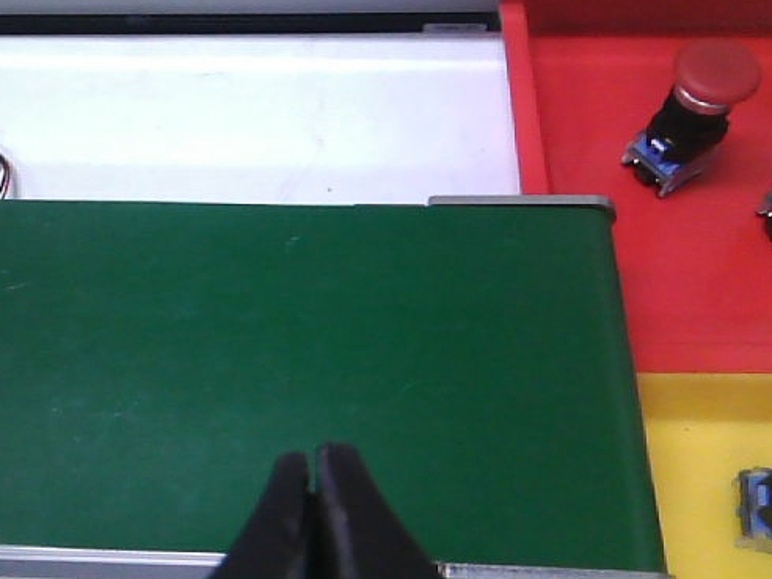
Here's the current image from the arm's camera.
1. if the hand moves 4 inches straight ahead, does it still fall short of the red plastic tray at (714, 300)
Yep.
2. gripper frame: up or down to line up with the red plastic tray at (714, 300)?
Down.
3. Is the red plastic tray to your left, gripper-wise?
Nope.
